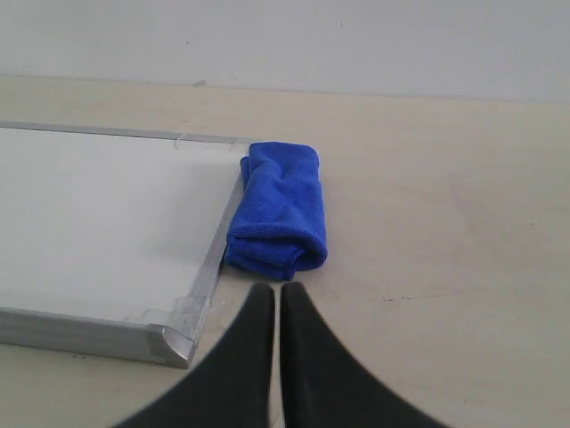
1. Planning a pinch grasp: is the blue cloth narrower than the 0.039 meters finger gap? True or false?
false
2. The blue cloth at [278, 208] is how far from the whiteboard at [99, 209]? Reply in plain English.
Straight line: 0.181 meters.
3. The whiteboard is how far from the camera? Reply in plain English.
Depth: 0.426 meters.
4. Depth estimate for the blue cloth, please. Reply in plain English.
0.375 meters from the camera.
